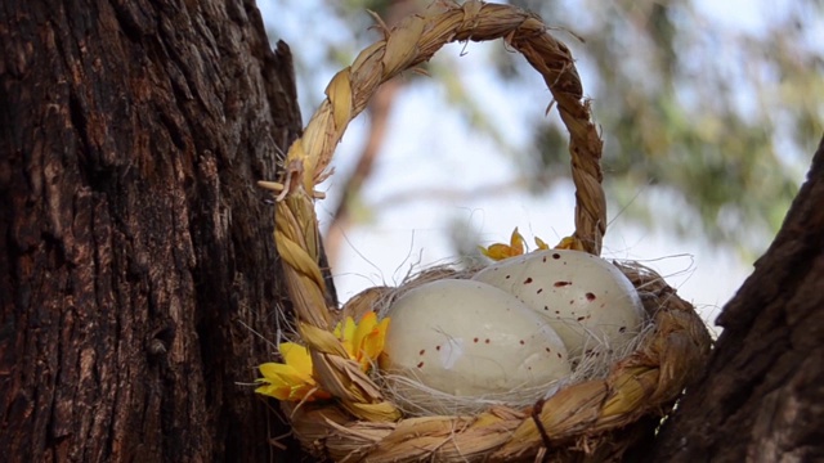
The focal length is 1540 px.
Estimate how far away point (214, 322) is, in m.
0.524
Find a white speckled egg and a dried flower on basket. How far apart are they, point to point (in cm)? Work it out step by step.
White speckled egg: pixel (470, 340), depth ≈ 48.9 cm
Dried flower on basket: pixel (300, 360), depth ≈ 47.9 cm
Difference in the image plane ≈ 5.4 cm
Depth difference = 48.9 - 47.9 = 1.0 cm
Total distance = √(difference in the image plane² + depth difference²) = √(5.4² + 1.0²) = 5.5 cm
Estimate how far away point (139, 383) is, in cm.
49.2
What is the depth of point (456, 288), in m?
0.506
